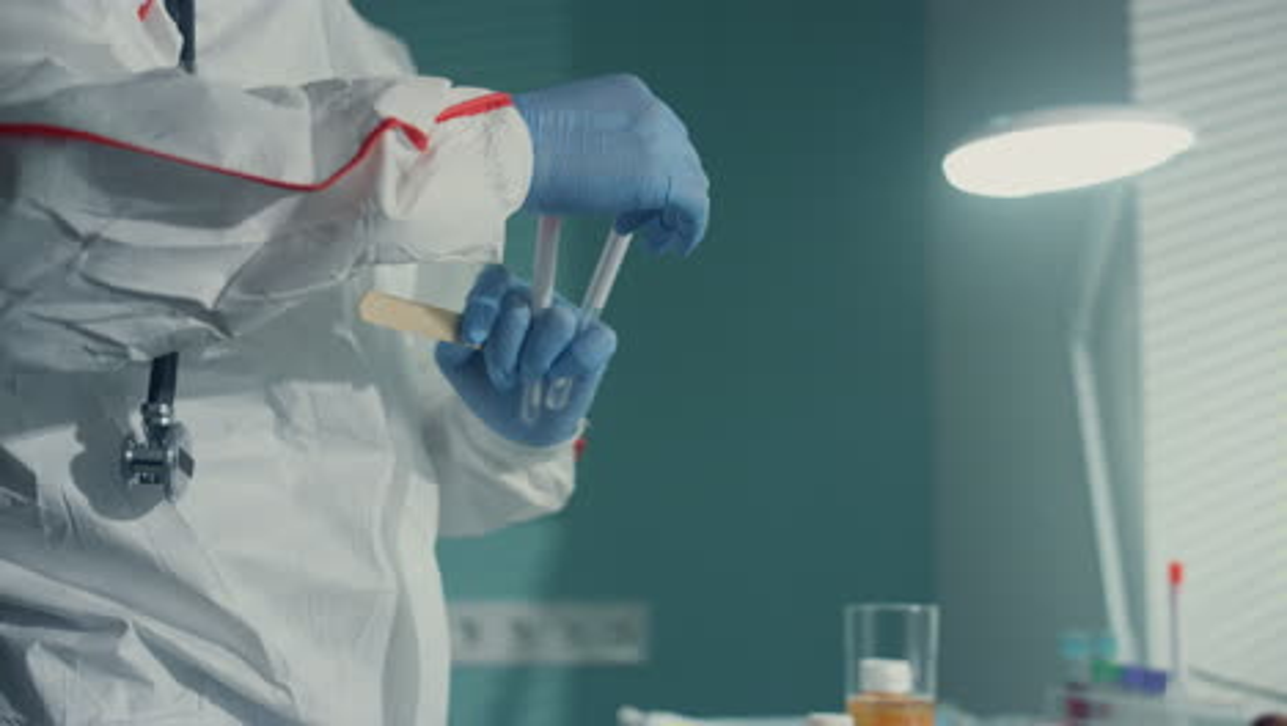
<question>Looking at this photo, what's the depth of the test tube at (543, 301)? Tell me briefly.</question>
<answer>Roughly 1.34 meters from the viewpoint.</answer>
<question>From where this photo was taken, how far away is the round examination lamp? Tell me briefly.</question>
<answer>Roughly 1.53 meters.</answer>
<question>The point at (1038, 295) is how far from the camera? Tell me briefly.</question>
<answer>Somewhere near 2.01 meters.</answer>
